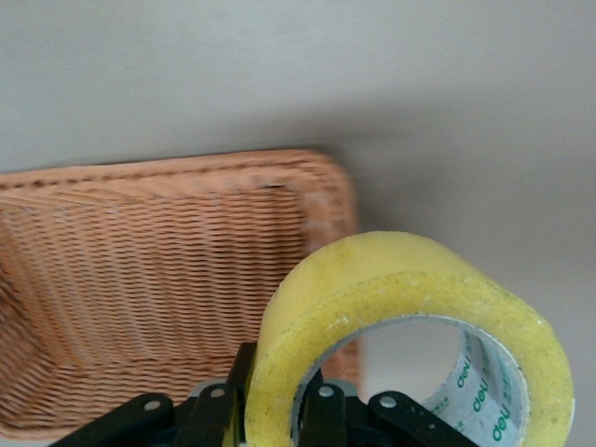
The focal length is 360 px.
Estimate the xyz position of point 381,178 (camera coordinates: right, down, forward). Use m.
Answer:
(0.063, -0.039, 0.284)

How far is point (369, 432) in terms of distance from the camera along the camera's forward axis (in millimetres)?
105

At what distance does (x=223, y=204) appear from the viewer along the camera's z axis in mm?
289

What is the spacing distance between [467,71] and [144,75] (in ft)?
0.755

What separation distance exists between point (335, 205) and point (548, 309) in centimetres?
25.0

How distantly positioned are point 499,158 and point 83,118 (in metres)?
0.319

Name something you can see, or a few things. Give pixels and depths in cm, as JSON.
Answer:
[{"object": "brown basket", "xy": [140, 262], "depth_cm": 31.3}, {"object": "tape", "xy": [400, 270], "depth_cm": 11.0}]

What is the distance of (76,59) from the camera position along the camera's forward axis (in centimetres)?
25.5

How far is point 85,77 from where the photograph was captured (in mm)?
259

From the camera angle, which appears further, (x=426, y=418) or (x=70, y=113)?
(x=70, y=113)

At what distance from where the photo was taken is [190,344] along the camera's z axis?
34.9 centimetres

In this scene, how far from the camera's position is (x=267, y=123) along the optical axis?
0.883ft

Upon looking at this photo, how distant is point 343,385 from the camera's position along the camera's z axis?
0.128 metres

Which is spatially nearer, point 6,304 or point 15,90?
point 15,90

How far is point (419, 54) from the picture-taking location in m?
0.249

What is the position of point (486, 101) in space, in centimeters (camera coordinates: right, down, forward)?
(13.5, -9.2, 26.0)

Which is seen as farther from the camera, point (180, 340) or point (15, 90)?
point (180, 340)

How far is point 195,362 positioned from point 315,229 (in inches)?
7.45
